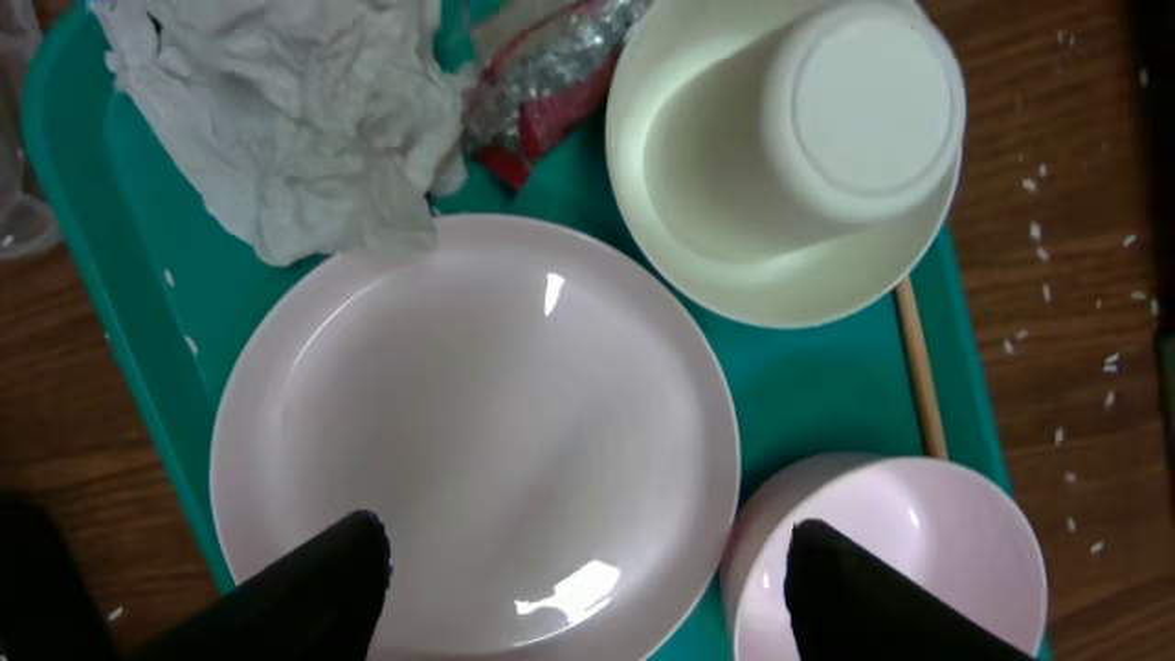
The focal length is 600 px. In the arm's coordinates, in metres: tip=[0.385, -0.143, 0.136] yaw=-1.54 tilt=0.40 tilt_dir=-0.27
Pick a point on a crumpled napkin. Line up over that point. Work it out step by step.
Crumpled napkin: at (294, 111)
Going straight down, the gripper lands at: (542, 393)
Offset right in the image ≈ -0.073 m
Offset up in the image ≈ 0.090 m
Image right, in the arm's axes = (cos(yaw), sin(yaw)) = (cos(-1.54), sin(-1.54)) = (0.031, -1.000)
Image up, in the arm's axes = (-sin(yaw), cos(yaw)) = (1.000, 0.031)
Move = offset right · image right + offset up · image up = -0.073 · (0.031, -1.000) + 0.090 · (1.000, 0.031) = (0.088, 0.076) m
Target = tip + move = (0.385, -0.143) + (0.088, 0.076) = (0.473, -0.067) m
Length of the move = √(0.088² + 0.076²) = 0.116 m
Lined up already (within 0.02 m)? 0.116 ≥ 0.02, so no
